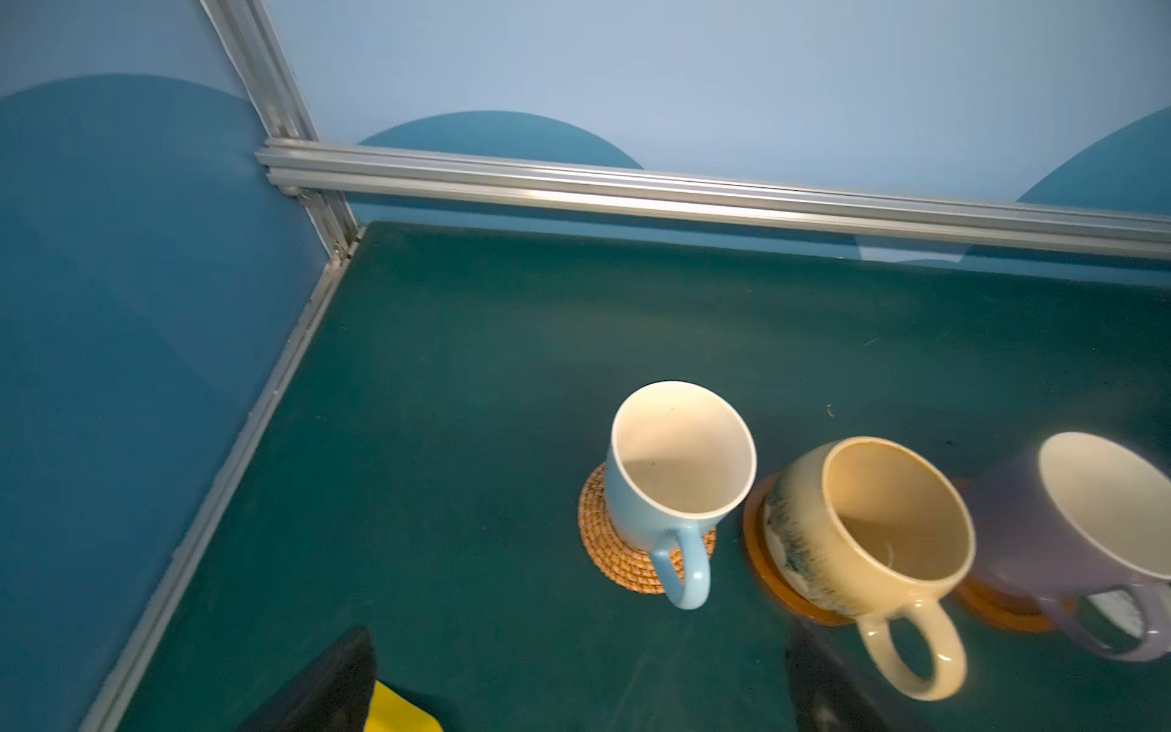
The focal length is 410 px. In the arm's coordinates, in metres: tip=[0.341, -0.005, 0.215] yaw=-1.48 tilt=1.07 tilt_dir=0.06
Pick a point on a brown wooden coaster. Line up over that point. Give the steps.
Brown wooden coaster: at (624, 562)
Spot straight below the gripper: (557, 682)
Offset right in the image ≈ 0.046 m
Offset up in the image ≈ 0.068 m
Image right, in the arm's axes = (cos(yaw), sin(yaw)) = (cos(-1.48), sin(-1.48)) = (0.091, -0.996)
Image up, in the arm's axes = (-sin(yaw), cos(yaw)) = (0.996, 0.091)
Move = offset right * image right + offset up * image up = 0.046 * (0.091, -0.996) + 0.068 * (0.996, 0.091) = (0.072, -0.040) m
New position = tip + move = (0.341, -0.005) + (0.072, -0.040) = (0.413, -0.045) m
Length of the move = sqrt(0.072^2 + (-0.040)^2) = 0.082 m
Lined up to begin with (within 0.02 m)? 0.082 >= 0.02, so no
